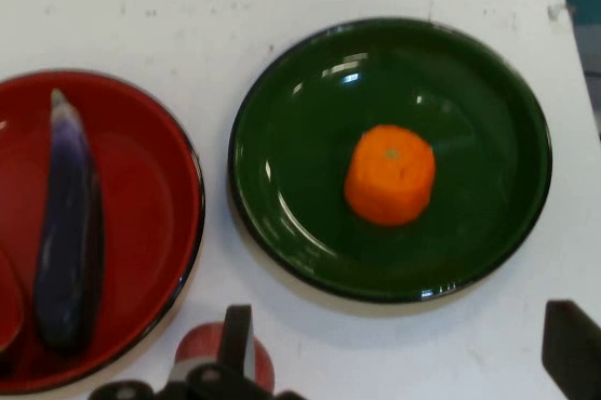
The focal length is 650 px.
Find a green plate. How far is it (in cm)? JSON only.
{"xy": [419, 76], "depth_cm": 52.0}
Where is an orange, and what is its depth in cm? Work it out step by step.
Position in the image: (388, 184)
Edges: (377, 222), (406, 128)
Apparent size = √((406 - 377)² + (222 - 128)²) = 98 px
Physical size ≈ 6.9 cm
Depth = focal length × physical size / apparent size = 650 × 6.9 / 98 = 45.8 cm
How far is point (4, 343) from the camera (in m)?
0.43
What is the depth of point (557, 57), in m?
0.52
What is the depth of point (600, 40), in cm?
114.5
